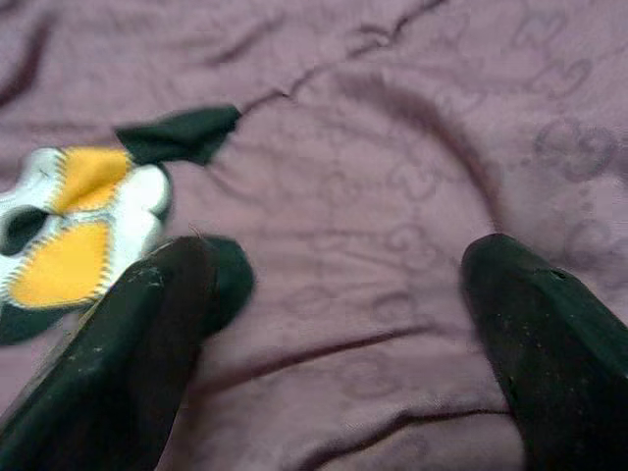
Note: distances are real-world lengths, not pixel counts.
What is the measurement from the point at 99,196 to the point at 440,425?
137 mm

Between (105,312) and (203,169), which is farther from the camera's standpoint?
(203,169)

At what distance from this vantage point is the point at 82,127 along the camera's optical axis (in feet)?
0.57

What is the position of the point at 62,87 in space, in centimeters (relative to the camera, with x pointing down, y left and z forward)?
(-7.4, 12.9, 20.0)

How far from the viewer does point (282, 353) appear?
3.84 inches

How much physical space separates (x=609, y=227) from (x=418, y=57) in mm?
96

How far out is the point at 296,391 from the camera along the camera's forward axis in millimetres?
92

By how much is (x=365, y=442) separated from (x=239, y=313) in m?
0.05

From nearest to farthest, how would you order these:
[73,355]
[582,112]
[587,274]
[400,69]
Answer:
[73,355] < [587,274] < [582,112] < [400,69]

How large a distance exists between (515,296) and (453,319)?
0.03 metres

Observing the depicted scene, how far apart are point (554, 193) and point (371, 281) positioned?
5.6 centimetres

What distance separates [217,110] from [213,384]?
109mm

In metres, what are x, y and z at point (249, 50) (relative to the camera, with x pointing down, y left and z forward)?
(-0.084, 0.031, 0.182)

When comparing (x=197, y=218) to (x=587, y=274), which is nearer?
(x=587, y=274)

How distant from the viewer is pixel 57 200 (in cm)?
14.8

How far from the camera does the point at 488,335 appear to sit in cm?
8.4

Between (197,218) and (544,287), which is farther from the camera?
(197,218)

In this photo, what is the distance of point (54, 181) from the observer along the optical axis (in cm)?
15.3

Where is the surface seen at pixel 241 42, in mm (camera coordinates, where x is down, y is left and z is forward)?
(-90, 35, 187)

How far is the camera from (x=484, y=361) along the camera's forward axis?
0.300ft

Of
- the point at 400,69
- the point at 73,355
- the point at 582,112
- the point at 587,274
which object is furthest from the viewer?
the point at 400,69

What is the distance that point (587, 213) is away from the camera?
0.335 feet

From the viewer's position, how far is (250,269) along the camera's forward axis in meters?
0.12
